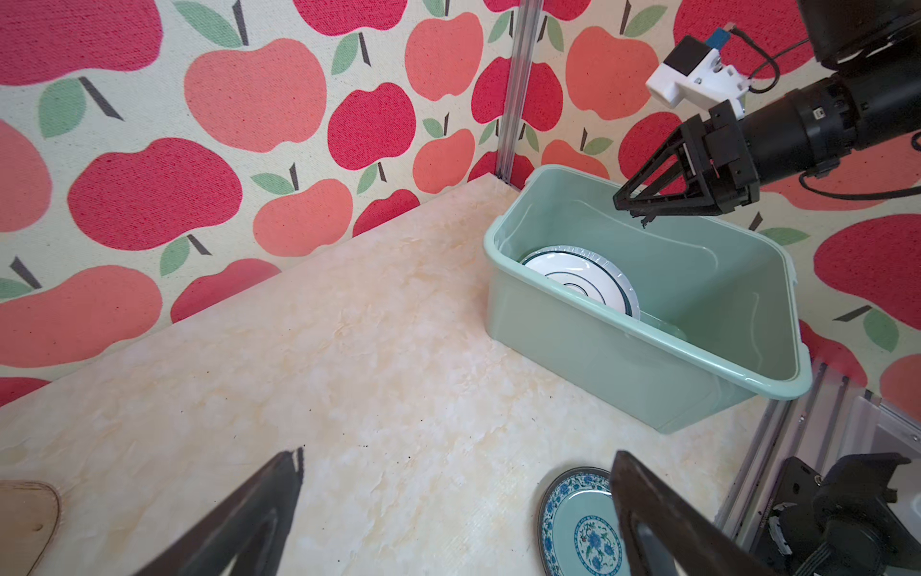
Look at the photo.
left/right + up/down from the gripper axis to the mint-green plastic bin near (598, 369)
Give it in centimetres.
Right 19.4 cm, then down 20.6 cm.
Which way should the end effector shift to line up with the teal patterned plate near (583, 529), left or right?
Right.
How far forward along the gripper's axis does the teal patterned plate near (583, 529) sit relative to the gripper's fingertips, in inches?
6.1 in.
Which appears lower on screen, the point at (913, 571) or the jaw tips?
The point at (913, 571).
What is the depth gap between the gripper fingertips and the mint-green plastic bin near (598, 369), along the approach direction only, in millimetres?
276 mm.
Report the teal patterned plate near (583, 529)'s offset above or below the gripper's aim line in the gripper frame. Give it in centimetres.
Down 32.8 cm.
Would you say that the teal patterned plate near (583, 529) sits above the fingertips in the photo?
No.
